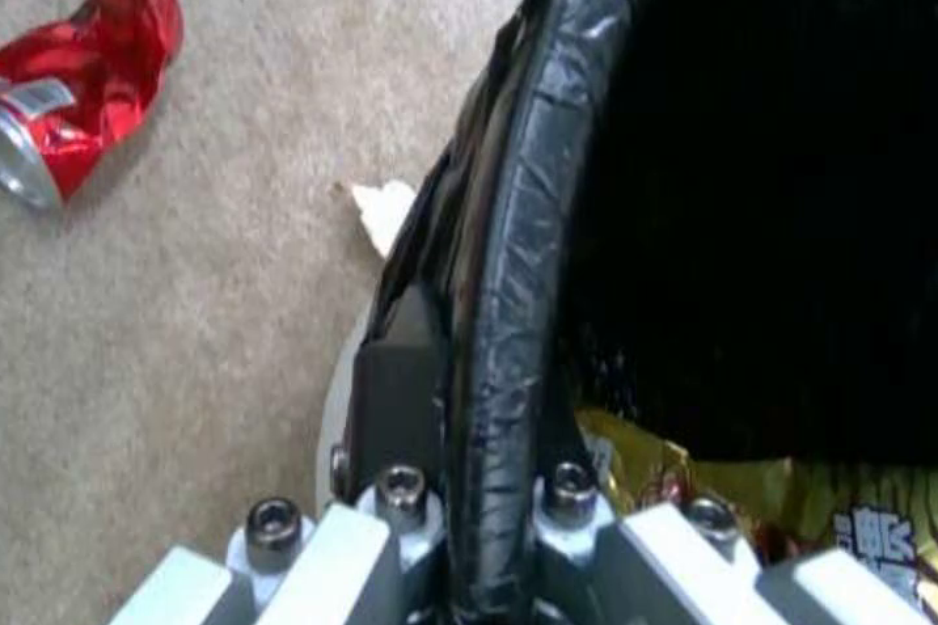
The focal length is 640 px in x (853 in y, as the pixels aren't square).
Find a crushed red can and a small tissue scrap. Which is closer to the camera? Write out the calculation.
Crushed red can: pixel (72, 85), depth ≈ 32.5 cm
Small tissue scrap: pixel (383, 206), depth ≈ 44.4 cm
Compare the depths: 32.5 < 44.4
Answer: crushed red can
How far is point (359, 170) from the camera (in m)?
0.460
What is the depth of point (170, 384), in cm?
33.8
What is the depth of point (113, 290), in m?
0.343
